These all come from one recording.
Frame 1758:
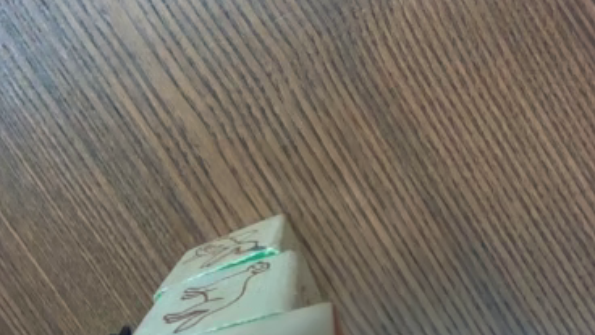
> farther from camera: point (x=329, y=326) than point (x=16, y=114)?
No
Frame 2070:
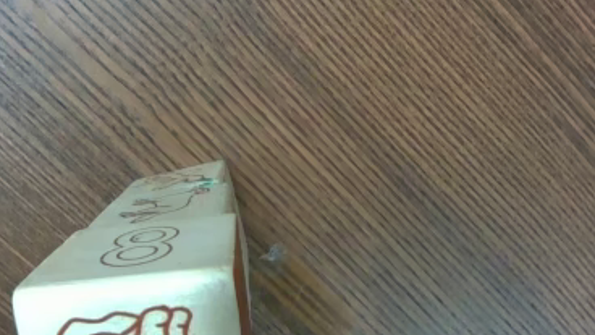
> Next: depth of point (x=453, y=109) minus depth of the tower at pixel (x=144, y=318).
9.3 cm
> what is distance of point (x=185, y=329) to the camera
7.1 cm
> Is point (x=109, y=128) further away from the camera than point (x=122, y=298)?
Yes
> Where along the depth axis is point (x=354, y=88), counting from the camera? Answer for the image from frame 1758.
13.2 cm
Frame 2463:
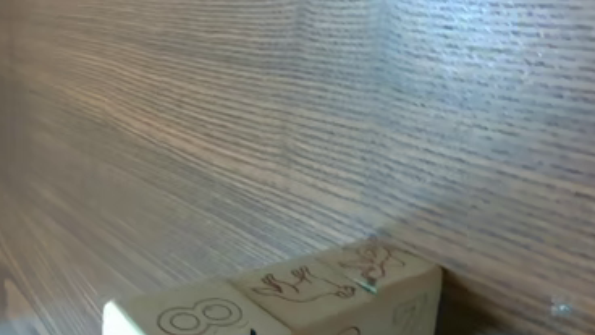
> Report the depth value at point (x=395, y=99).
16.2 cm
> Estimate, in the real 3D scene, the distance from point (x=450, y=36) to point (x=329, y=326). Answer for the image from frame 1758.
8.6 cm
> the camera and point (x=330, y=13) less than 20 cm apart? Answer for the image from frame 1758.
Yes
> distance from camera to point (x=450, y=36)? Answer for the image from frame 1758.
12.9 cm
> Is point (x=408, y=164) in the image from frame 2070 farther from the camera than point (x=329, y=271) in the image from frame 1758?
Yes
